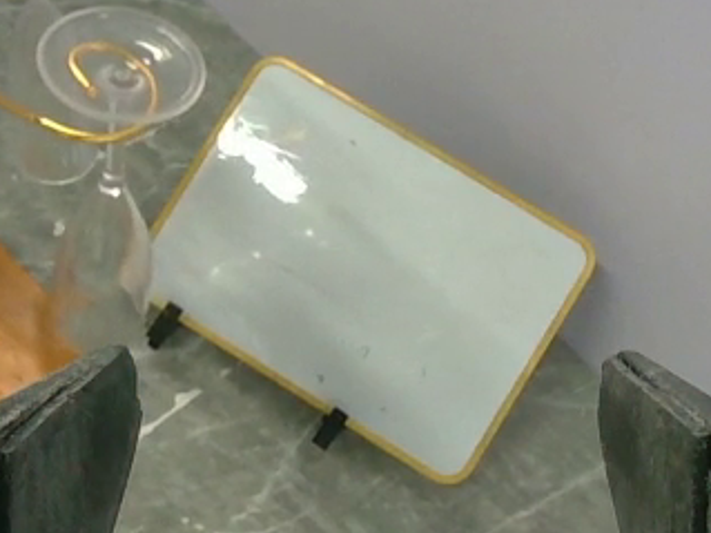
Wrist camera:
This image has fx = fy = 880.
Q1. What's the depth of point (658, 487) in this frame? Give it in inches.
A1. About 4.7 in.

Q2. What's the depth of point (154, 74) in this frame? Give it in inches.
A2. About 15.2 in.

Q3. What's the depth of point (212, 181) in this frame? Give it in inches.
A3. About 26.4 in.

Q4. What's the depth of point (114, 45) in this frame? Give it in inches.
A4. About 15.3 in.

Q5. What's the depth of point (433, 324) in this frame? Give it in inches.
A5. About 25.6 in.

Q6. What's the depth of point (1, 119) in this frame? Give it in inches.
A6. About 29.9 in.

